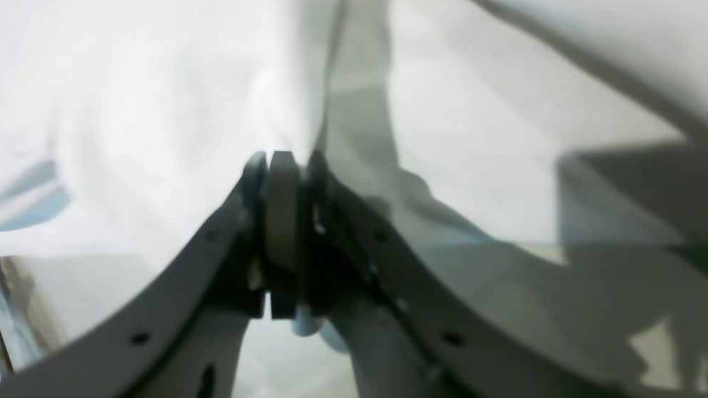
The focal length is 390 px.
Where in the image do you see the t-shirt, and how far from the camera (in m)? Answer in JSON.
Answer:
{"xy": [111, 84], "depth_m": 0.203}

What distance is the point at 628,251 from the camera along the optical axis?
11.4 centimetres

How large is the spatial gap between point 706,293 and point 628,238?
0.070 ft

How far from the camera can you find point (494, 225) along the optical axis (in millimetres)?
131

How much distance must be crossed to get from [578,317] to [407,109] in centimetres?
8.3

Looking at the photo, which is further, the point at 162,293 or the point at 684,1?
the point at 684,1

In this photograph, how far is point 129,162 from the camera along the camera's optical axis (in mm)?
204

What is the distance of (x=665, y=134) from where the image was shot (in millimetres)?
105

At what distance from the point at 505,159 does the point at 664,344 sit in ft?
0.22

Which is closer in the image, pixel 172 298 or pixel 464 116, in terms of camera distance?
pixel 172 298

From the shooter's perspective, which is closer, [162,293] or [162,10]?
[162,293]

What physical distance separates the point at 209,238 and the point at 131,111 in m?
0.16

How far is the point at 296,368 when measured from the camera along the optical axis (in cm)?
19.0

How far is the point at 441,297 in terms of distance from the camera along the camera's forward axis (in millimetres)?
70

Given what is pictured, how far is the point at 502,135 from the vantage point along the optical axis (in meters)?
0.12

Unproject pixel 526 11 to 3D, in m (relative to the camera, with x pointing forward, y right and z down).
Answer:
(0.113, 0.047, -0.052)

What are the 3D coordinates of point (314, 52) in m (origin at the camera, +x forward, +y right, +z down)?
(0.137, -0.014, -0.051)

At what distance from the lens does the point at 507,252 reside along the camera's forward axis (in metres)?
0.13
